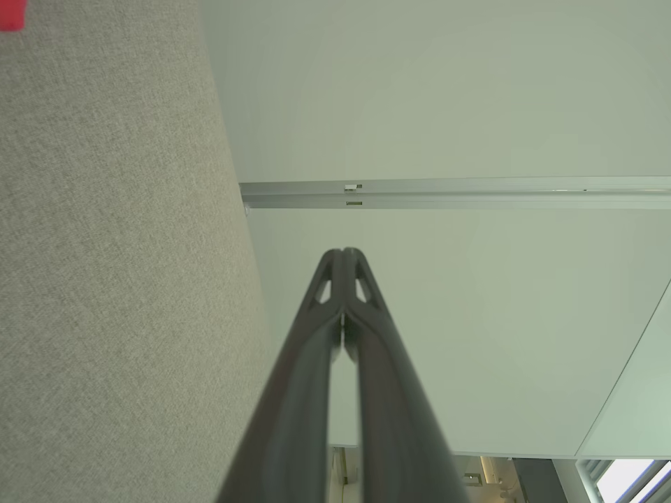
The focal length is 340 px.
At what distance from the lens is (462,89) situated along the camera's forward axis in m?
0.517

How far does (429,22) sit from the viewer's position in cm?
47.1

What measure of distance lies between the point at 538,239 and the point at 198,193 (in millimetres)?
641

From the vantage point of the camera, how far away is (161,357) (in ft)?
0.776

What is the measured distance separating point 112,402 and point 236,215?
0.724 ft

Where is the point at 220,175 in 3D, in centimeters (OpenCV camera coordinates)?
(-11.2, -7.5, 33.3)

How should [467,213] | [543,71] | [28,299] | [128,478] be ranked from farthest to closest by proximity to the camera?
[467,213] > [543,71] > [128,478] > [28,299]

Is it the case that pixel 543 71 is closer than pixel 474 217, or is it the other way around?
pixel 543 71

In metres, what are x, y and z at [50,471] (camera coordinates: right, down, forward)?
(-0.134, 0.104, 0.156)

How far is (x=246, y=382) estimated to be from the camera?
397 mm

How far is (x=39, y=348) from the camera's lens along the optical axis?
150mm

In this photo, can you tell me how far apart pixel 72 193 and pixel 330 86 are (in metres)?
0.467

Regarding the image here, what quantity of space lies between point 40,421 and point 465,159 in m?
0.608

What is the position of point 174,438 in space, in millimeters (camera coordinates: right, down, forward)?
(-120, 139, 254)

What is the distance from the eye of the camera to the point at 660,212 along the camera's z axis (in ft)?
1.919

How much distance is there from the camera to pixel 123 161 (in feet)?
0.648

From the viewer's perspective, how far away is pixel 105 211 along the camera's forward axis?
0.185 m

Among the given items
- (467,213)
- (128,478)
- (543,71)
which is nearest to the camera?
(128,478)

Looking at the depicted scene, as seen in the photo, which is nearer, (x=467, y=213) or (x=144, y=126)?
(x=144, y=126)

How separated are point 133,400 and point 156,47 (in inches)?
9.22

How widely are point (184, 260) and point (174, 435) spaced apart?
0.430 feet

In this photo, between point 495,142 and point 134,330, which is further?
point 495,142

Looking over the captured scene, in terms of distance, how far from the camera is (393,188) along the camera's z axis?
637 millimetres
